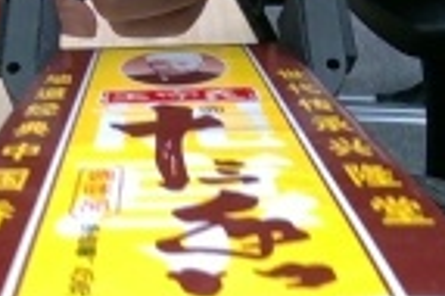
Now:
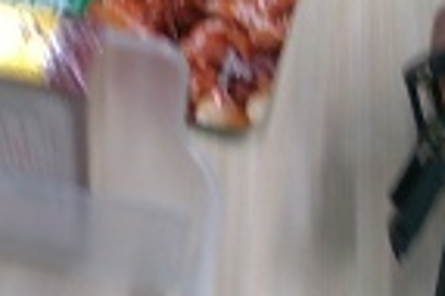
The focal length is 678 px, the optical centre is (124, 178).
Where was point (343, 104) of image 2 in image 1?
hidden
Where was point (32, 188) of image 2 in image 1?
out of view
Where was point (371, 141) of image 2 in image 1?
hidden
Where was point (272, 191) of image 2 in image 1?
out of view
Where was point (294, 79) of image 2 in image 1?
out of view
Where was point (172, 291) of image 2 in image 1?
out of view
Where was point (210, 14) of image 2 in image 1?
out of view
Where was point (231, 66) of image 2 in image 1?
out of view
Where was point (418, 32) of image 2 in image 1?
hidden
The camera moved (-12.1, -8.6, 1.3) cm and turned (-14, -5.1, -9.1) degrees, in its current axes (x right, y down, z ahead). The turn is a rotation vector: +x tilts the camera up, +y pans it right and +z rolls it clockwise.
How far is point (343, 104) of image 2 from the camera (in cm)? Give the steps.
Match in image 1: hidden, so can't triangulate
Depth ≈ 33.1 cm
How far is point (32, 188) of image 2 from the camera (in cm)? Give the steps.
Match in image 1: out of view, so can't triangulate
Depth ≈ 22.2 cm
